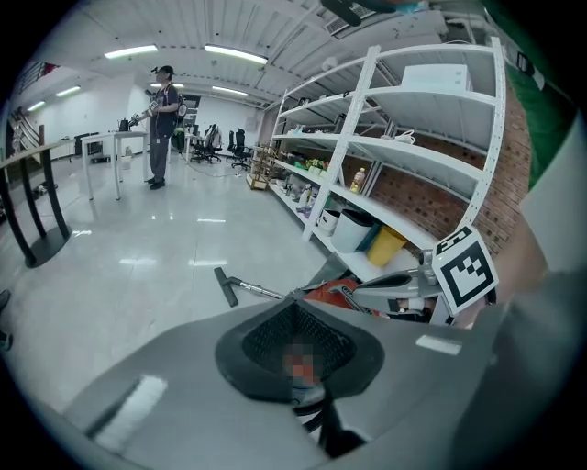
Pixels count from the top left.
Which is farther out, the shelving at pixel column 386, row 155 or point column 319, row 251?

Point column 319, row 251

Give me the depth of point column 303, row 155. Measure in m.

2.36 m

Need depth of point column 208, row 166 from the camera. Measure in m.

3.15 m

